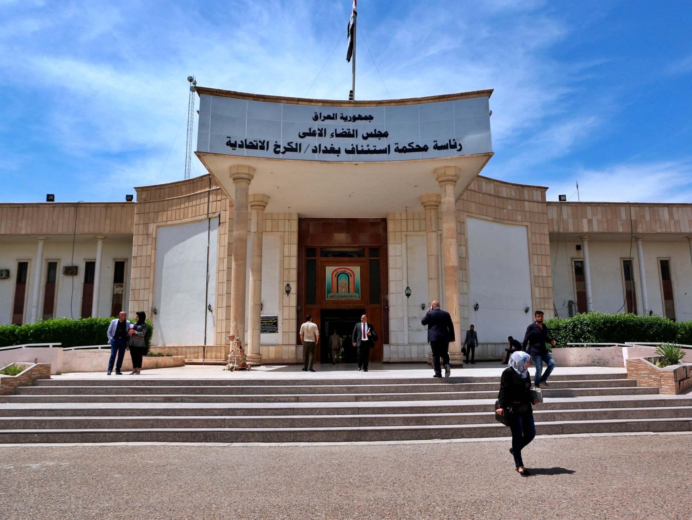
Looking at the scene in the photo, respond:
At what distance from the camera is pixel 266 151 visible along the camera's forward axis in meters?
14.0

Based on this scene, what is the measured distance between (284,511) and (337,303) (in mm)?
13967

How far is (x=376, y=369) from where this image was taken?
14.3 metres

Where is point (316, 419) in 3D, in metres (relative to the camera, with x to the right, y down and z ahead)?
(-0.47, 2.54, 8.33)

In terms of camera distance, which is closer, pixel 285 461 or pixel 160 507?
pixel 160 507

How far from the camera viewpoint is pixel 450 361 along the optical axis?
1312cm

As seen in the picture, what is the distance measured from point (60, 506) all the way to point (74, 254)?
73.9 ft

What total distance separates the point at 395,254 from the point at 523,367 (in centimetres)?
1271

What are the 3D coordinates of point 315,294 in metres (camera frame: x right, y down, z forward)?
(-1.11, 1.24, 18.59)

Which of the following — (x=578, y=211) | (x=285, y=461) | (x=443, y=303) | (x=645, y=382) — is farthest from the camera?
(x=578, y=211)

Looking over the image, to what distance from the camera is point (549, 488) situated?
17.0 ft

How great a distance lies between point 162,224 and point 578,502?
19.3 metres

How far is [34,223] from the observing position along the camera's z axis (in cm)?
2362

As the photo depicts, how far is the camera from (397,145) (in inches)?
559

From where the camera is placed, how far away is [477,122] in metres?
14.1

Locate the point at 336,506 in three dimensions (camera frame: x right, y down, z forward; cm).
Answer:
(-8, 224, 474)

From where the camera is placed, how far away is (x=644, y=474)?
5.71 m

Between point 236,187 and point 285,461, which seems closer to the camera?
point 285,461

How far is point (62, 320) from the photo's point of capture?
16781mm

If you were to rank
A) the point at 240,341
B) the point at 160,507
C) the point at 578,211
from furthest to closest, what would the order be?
the point at 578,211, the point at 240,341, the point at 160,507

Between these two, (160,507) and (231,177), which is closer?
(160,507)

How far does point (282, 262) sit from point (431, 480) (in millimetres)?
13486

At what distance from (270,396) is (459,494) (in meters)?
5.15
